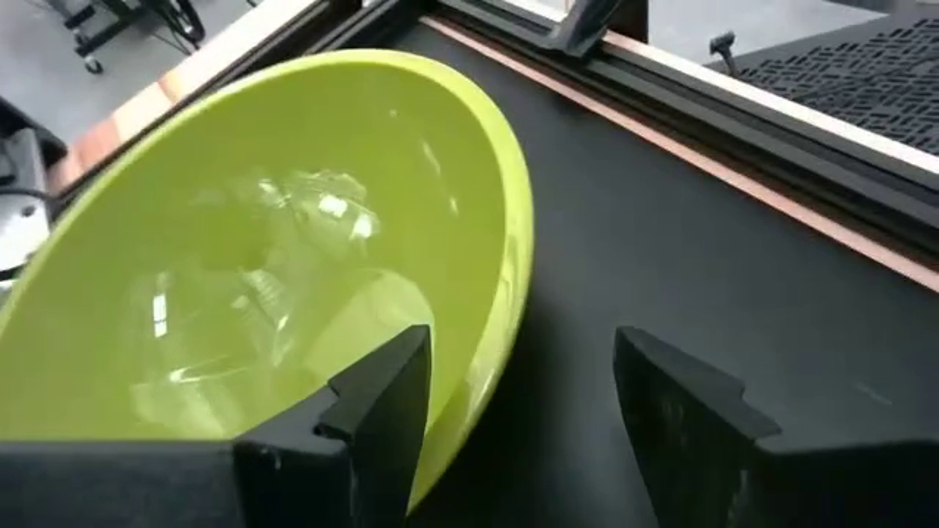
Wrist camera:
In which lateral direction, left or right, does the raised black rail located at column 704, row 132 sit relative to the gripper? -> right
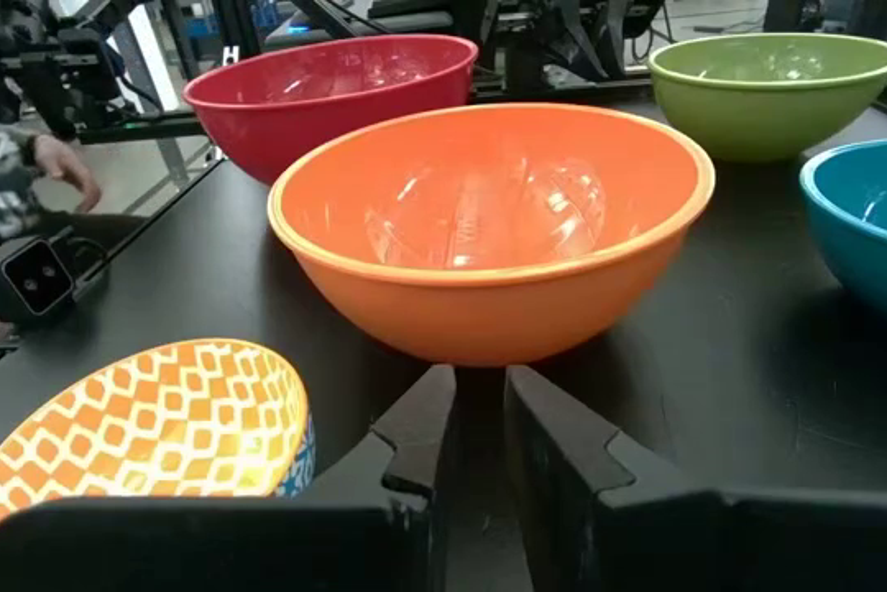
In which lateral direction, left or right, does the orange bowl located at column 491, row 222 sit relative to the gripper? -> right
